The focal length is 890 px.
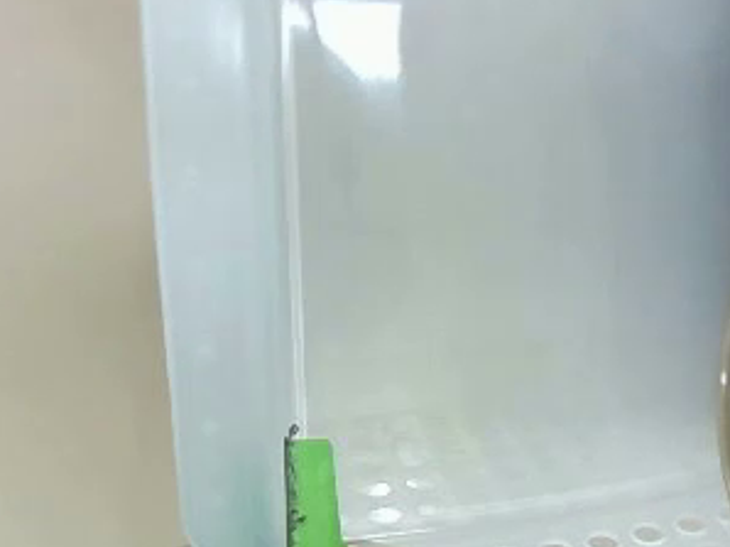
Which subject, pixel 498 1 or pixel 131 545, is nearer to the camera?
pixel 498 1

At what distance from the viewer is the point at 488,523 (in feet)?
0.817

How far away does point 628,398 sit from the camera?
25.4 cm

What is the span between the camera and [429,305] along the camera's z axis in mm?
242

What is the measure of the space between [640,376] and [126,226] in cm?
15.6

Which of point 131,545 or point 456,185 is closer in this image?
point 456,185

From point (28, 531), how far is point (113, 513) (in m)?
0.036

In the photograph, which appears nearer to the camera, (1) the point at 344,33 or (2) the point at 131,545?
(1) the point at 344,33

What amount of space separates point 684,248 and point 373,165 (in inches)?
3.75

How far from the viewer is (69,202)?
9.78 inches

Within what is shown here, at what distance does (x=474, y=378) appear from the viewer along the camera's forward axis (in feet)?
0.814

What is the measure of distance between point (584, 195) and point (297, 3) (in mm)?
94

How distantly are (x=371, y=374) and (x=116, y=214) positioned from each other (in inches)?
3.38

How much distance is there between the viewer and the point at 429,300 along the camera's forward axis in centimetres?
24.2

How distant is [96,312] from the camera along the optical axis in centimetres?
25.9

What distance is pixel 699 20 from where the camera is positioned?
0.769 ft

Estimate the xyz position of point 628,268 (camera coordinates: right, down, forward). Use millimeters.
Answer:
(76, -1, 249)

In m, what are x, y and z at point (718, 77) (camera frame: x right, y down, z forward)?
(0.103, -0.055, 0.239)

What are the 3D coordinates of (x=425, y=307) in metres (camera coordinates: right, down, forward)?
(0.016, 0.009, 0.242)

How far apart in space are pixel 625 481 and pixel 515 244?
0.080 metres

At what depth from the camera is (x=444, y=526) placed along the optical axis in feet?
0.818
